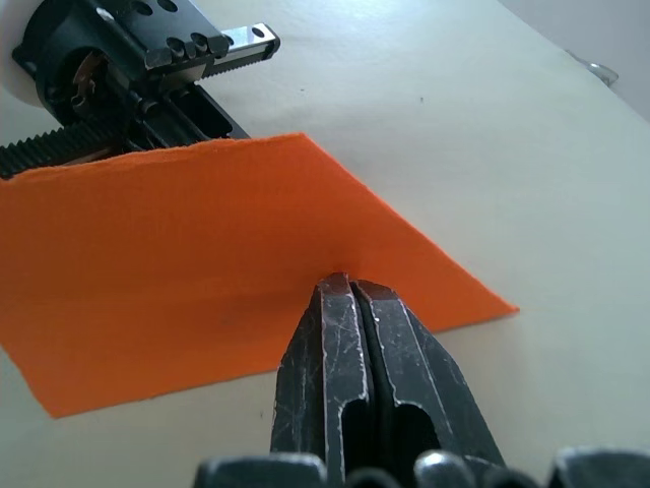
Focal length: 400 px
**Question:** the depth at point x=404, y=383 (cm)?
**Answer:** 6.1 centimetres

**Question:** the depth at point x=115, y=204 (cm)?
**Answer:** 8.5 centimetres

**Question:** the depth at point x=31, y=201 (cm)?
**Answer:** 7.9 centimetres

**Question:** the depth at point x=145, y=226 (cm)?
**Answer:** 8.9 centimetres

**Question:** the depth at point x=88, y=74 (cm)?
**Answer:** 12.4 centimetres

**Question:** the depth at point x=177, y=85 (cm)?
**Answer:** 12.9 centimetres

